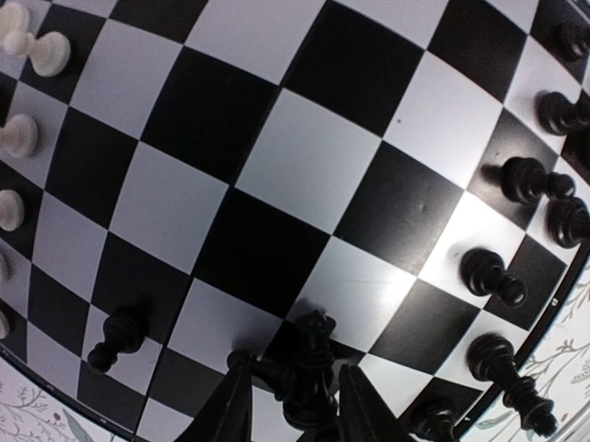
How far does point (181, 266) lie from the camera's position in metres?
0.097

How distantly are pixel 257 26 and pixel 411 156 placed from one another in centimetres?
5.9

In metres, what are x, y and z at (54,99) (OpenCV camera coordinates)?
(-0.083, -0.041, 0.084)

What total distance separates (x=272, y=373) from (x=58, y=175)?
0.319 ft

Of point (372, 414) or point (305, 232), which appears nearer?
point (372, 414)

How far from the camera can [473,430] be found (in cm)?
13.7

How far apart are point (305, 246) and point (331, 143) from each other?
31 mm

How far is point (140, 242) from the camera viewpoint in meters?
0.095

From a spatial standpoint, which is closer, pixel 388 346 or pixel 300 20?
pixel 300 20

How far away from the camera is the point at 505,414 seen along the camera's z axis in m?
0.135

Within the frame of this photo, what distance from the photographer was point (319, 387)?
8.9 centimetres

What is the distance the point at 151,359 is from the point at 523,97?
0.529ft

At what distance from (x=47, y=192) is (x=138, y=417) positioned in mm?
102

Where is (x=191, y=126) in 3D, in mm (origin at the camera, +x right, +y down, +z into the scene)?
(-30, -27, 87)

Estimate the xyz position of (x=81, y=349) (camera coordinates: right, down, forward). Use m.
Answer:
(-0.087, 0.053, 0.106)

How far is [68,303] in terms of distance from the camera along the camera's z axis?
10.1cm

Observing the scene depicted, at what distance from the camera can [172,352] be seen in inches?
4.11

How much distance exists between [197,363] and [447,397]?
0.329 ft

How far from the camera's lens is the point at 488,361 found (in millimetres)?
96

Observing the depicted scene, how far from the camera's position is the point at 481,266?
9.1cm
